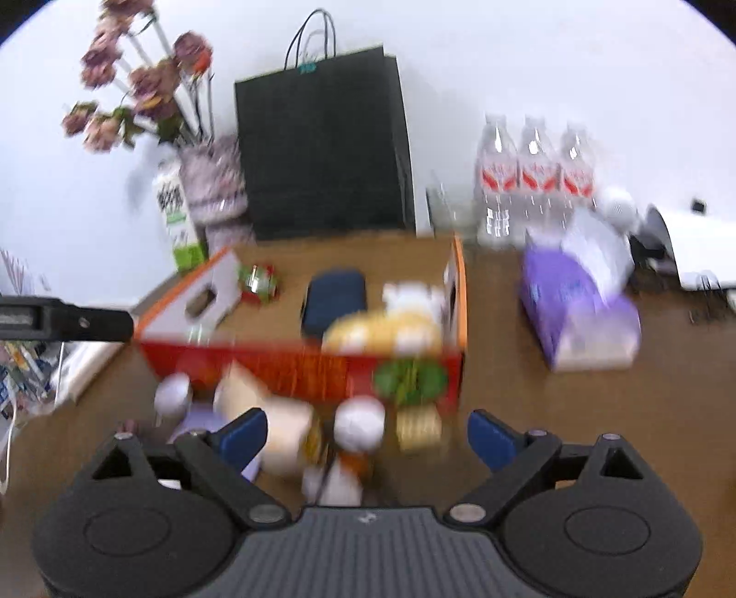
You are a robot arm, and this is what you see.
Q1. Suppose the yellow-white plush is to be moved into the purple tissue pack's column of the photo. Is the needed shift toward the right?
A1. Yes.

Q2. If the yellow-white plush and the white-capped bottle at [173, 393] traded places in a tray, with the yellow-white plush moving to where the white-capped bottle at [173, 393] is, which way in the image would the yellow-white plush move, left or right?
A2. Left.

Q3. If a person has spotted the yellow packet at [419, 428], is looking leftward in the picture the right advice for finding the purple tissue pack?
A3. No.

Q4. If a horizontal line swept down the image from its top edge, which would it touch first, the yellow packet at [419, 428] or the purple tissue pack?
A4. The purple tissue pack.

